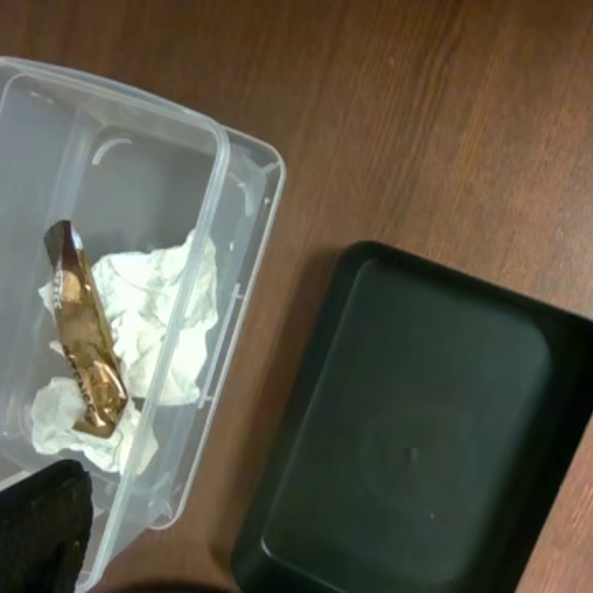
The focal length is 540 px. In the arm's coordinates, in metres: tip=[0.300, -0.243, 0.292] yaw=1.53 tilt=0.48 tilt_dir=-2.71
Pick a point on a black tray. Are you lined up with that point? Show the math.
Black tray: at (452, 378)
Going straight down, the gripper lands at: (440, 339)
Error right in the picture ≈ 0.009 m
Error up in the picture ≈ -0.027 m
Picture right, in the arm's axes = (cos(yaw), sin(yaw)) = (cos(1.53), sin(1.53)) = (0.041, 0.999)
Picture up, in the arm's axes = (-sin(yaw), cos(yaw)) = (-0.999, 0.041)
Move = error right × picture right + error up × picture up = 0.009 × (0.041, 0.999) + (-0.027) × (-0.999, 0.041) = (0.027, 0.008) m
Target = tip + move = (0.300, -0.243) + (0.027, 0.008) = (0.327, -0.235) m
Length of the move = √(0.027² + 0.008²) = 0.028 m
Lined up (within 0.02 m)? 0.028 ≥ 0.02, so no
